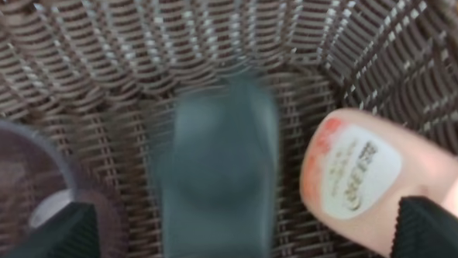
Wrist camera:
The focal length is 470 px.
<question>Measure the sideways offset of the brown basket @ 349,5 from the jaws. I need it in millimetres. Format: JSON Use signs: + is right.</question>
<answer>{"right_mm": 53}</answer>
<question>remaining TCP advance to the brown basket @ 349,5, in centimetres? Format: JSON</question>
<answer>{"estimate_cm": 12.4}</answer>
